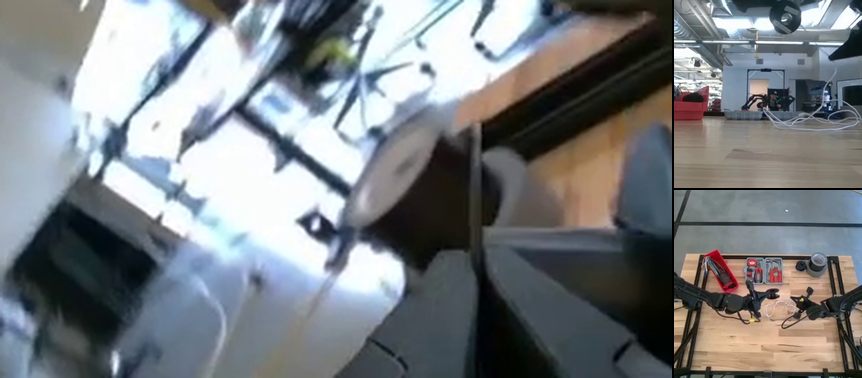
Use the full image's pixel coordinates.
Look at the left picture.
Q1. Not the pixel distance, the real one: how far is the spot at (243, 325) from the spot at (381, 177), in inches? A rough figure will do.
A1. 122 in

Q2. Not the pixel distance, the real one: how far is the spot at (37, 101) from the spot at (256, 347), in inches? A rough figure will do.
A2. 83 in

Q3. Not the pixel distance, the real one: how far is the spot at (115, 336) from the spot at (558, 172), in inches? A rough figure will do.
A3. 177 in

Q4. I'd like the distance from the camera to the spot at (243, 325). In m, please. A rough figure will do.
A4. 3.58 m

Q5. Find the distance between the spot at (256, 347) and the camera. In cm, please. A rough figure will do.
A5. 323 cm

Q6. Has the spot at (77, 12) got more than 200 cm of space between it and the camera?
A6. Yep

